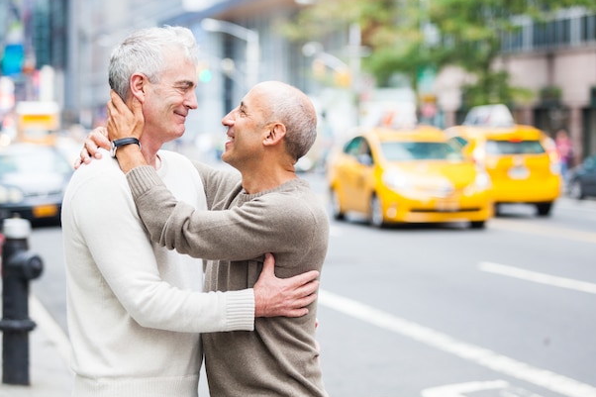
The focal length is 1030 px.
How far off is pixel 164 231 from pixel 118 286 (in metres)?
0.19

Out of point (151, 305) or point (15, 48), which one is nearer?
point (151, 305)

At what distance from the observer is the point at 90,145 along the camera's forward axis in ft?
9.58

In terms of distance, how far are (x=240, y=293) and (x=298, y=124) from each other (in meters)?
0.50

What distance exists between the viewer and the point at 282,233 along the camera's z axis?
2760 mm

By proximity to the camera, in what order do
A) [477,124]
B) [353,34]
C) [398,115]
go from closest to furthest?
[477,124] < [398,115] < [353,34]

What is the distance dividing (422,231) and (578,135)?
23.5 metres

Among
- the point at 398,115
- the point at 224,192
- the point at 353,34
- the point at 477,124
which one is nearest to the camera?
the point at 224,192

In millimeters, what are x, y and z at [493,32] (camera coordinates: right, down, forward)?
(6526, -5551, 34486)

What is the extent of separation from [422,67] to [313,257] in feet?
116

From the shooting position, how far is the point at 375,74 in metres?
39.0

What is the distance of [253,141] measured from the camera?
2.89m

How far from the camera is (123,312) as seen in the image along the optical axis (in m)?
2.81

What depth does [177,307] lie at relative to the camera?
2.72 m

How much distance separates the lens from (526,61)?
41569mm

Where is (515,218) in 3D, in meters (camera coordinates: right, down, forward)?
(4.22, 0.38, 20.05)

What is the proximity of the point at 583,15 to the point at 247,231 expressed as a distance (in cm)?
3784

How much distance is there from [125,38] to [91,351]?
0.88 m

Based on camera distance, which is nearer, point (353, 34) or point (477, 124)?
point (477, 124)

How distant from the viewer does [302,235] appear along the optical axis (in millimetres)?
2787

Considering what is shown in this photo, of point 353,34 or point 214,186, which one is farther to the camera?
point 353,34

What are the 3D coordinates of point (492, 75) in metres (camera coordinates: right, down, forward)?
(6.79, -4.29, 36.08)

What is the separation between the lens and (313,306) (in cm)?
293
